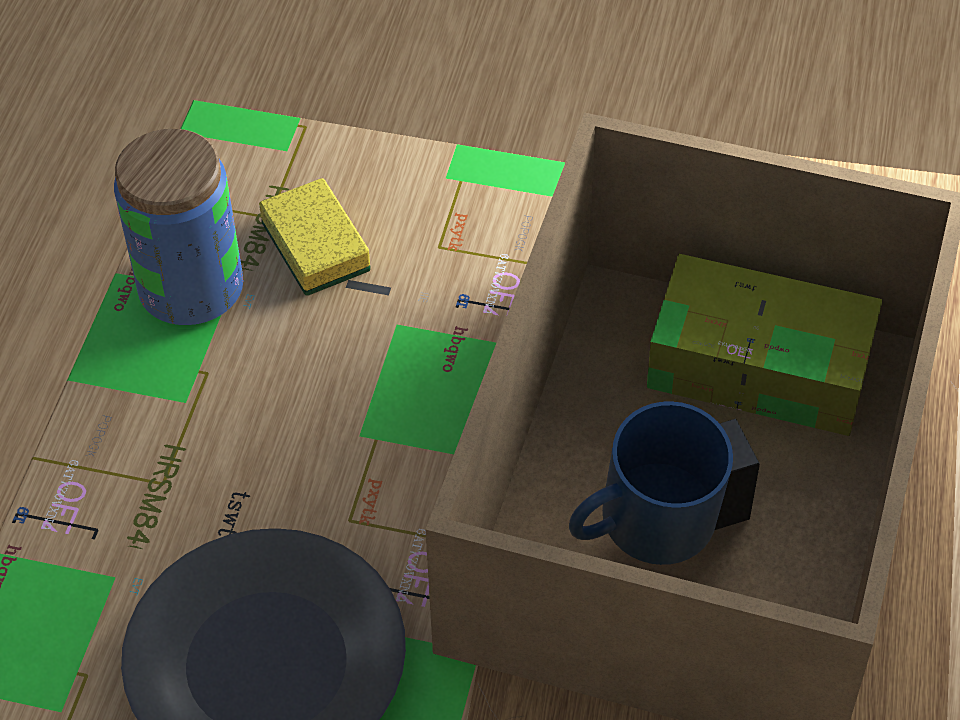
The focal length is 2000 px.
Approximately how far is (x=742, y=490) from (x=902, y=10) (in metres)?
1.89

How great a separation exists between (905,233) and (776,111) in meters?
1.55

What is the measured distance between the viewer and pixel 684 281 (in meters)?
1.59

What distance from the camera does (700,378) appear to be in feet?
5.16

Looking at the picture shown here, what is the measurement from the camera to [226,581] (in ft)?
4.90

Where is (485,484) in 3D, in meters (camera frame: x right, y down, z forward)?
(0.004, 0.090, 1.444)

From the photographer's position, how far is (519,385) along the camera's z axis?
1.49 metres

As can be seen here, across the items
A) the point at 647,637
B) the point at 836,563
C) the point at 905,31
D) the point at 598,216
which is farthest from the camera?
the point at 905,31

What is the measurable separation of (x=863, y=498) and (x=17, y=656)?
64.8 cm

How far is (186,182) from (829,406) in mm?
527

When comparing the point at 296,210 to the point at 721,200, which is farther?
the point at 296,210

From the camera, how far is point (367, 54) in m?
3.14

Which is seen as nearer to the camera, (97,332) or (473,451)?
(473,451)

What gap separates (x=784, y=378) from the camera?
5.047 ft

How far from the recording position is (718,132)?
3034 millimetres

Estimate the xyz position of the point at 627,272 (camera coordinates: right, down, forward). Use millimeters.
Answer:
(124, -73, 1675)

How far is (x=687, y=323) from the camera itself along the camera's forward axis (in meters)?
1.56
